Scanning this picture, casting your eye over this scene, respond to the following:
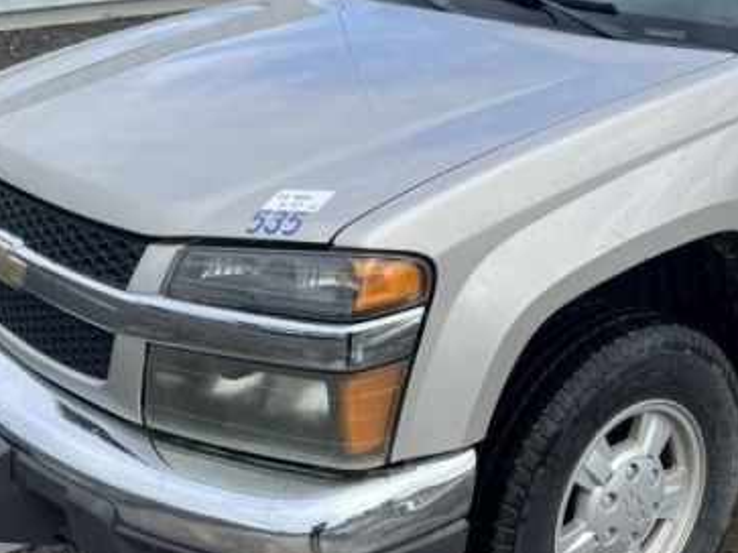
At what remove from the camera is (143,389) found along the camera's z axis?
217 cm

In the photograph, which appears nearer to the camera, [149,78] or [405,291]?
[405,291]

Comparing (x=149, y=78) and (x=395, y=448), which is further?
(x=149, y=78)

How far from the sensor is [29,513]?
2387mm

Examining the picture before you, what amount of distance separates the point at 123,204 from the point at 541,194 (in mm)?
743

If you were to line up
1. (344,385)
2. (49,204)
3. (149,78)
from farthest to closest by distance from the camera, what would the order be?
(149,78) → (49,204) → (344,385)

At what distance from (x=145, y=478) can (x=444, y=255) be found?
64 centimetres

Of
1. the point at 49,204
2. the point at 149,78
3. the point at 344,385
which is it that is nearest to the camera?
the point at 344,385

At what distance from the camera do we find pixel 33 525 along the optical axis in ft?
7.85

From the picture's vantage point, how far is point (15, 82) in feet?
9.93

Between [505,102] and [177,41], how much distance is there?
109cm

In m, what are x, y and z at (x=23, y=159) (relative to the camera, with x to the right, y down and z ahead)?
(-0.68, -0.24, 2.50)

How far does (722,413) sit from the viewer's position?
8.45 ft

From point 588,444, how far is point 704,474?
452 mm

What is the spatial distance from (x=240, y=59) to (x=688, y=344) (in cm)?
123

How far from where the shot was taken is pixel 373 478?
205 centimetres

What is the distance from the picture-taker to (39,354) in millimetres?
2457

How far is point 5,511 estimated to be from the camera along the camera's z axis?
2404mm

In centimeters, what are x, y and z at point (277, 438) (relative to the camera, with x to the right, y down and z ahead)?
(-15, 27, 207)

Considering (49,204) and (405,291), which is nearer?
(405,291)

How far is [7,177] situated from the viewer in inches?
99.0

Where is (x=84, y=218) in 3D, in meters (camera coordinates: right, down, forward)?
(-0.51, -0.11, 2.27)

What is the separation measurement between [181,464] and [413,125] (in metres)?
0.75
